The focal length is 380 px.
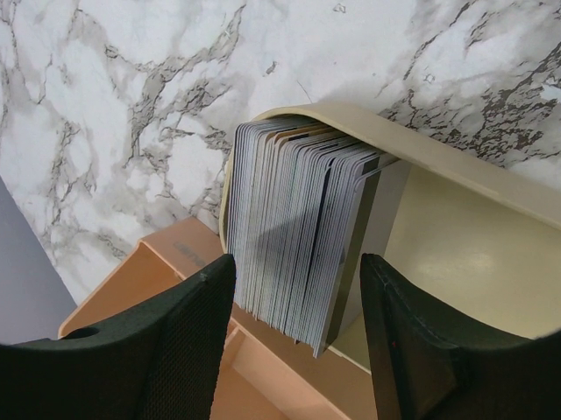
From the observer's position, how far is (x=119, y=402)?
0.063 meters

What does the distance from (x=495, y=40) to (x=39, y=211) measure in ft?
1.374

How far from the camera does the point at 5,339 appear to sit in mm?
416

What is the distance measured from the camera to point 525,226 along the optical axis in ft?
0.483

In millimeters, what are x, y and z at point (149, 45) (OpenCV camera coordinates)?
(-79, -100, 240)

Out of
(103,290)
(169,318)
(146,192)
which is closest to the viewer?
(169,318)

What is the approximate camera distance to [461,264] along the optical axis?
16.7cm

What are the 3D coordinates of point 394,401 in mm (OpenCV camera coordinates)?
(28, 47, 90)

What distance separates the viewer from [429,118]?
0.159 meters

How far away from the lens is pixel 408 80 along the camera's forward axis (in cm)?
15.9

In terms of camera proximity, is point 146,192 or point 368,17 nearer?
point 368,17

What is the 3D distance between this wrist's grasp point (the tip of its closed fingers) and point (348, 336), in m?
0.054

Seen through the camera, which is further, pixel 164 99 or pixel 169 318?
pixel 164 99

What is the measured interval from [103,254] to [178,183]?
5.50 inches

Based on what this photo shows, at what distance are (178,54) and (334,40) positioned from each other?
10.2 cm

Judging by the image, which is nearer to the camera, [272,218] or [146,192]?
[272,218]

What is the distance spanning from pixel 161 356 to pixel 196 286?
0.030 metres

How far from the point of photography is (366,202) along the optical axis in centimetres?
13.8

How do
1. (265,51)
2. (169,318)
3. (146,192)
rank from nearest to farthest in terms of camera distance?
(169,318) → (265,51) → (146,192)

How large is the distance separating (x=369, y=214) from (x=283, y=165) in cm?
3.8

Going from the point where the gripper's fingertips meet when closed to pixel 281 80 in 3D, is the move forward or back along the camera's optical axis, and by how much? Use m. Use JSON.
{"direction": "forward", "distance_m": 0.046}

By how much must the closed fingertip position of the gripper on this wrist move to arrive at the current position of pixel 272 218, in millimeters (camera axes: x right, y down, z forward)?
(-10, -17, 1)

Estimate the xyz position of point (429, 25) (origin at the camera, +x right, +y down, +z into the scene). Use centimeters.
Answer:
(6.0, -7.4, 14.8)

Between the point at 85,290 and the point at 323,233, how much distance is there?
348mm

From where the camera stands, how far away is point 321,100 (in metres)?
0.186

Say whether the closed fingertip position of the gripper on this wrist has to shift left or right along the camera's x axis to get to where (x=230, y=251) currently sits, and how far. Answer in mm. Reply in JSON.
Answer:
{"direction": "left", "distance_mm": 29}

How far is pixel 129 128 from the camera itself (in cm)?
27.6
